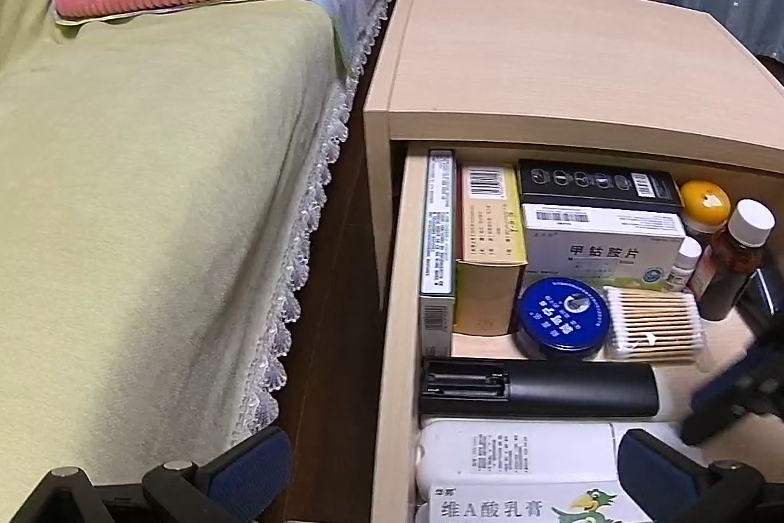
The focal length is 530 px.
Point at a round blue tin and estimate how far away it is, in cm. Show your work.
Location: (560, 320)
Endpoints: (516, 316), (610, 319)
Size in the image = sqrt((610 - 516)^2 + (319 - 316)^2) = 94 px
Real size: about 6.1 cm
Depth = focal length * real size / size in the image = 530 * 6.1 / 94 = 34.4 cm
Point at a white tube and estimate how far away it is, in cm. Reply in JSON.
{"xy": [519, 457], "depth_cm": 25.7}
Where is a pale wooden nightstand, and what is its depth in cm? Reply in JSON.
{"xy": [568, 71], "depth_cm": 37.5}
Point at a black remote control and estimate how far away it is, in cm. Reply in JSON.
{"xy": [535, 389], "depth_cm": 28.7}
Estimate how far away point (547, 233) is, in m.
0.32
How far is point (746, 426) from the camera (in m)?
0.31
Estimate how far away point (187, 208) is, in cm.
39.1
